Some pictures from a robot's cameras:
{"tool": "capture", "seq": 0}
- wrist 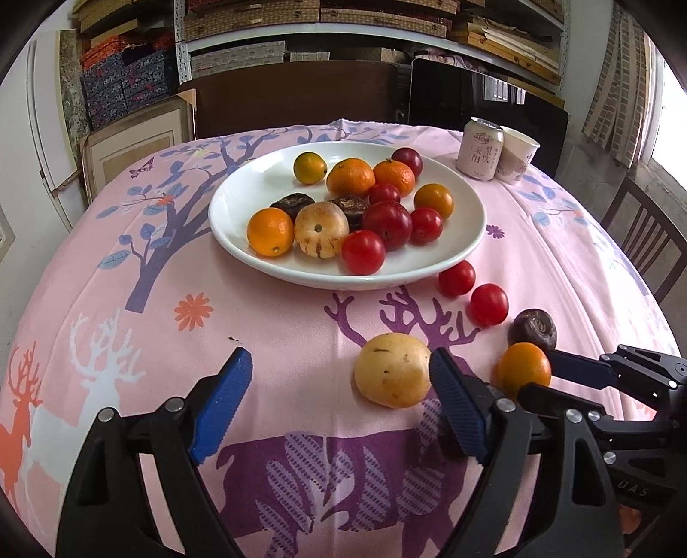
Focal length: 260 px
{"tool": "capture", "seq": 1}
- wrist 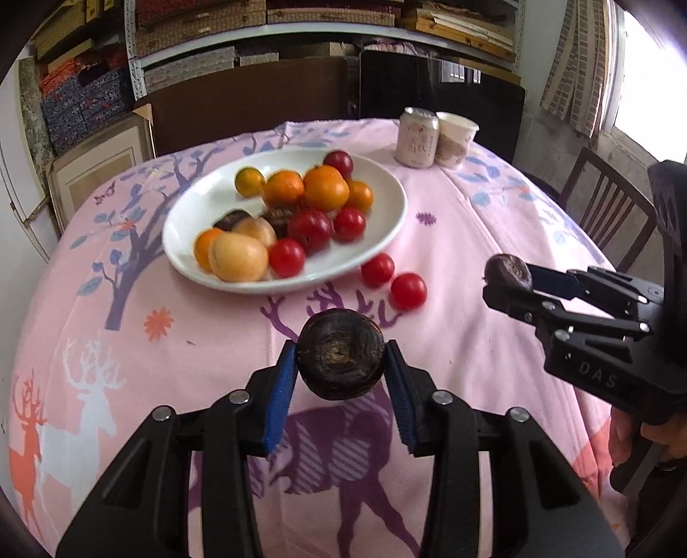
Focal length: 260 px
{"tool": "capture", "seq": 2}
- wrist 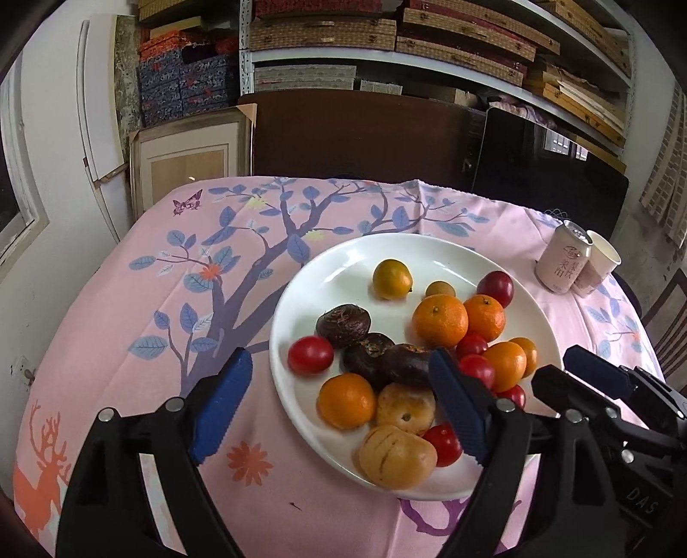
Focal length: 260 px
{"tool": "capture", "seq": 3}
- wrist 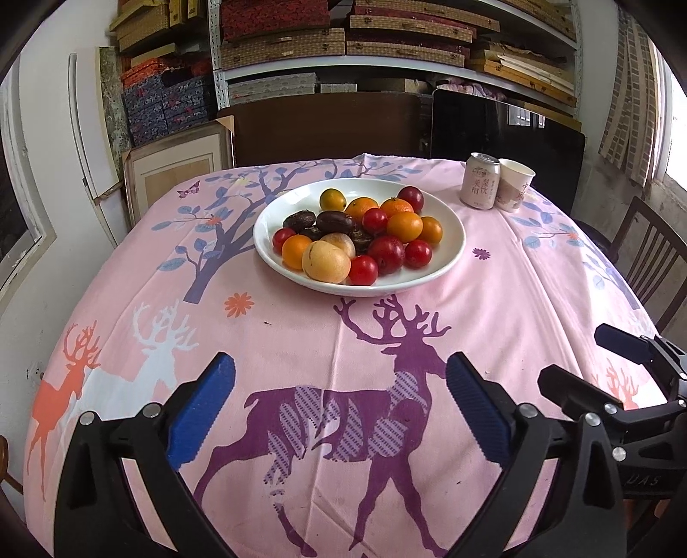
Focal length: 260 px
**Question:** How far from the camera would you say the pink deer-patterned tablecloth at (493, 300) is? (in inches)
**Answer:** 9.9 inches

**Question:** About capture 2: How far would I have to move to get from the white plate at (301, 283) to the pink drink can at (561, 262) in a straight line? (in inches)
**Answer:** 12.8 inches

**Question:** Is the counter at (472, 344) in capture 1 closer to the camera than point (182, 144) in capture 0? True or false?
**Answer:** true

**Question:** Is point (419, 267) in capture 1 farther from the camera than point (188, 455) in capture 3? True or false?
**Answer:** true

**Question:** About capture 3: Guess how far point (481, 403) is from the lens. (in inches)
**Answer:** 3.0 inches

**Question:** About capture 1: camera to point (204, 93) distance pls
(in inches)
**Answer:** 28.9 inches

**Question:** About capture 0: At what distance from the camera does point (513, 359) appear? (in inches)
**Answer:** 5.3 inches

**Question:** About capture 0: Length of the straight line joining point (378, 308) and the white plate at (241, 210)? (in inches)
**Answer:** 6.1 inches

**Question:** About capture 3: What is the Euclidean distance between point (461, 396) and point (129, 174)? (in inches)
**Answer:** 59.8 inches

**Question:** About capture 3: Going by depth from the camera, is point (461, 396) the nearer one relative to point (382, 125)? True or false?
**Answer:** true

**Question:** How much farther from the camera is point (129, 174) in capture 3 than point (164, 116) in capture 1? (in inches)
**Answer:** 8.2 inches

